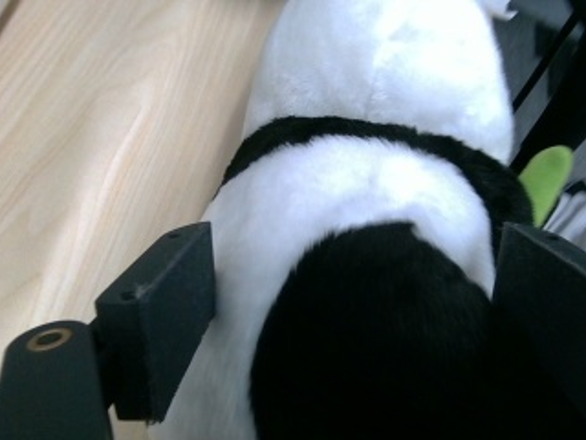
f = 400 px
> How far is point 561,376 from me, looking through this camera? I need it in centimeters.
7.1cm
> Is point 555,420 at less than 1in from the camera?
no
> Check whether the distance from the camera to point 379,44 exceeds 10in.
no
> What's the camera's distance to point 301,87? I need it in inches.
6.6in
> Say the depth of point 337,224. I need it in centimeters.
11.8cm
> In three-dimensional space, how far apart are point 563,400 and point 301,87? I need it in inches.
5.5in
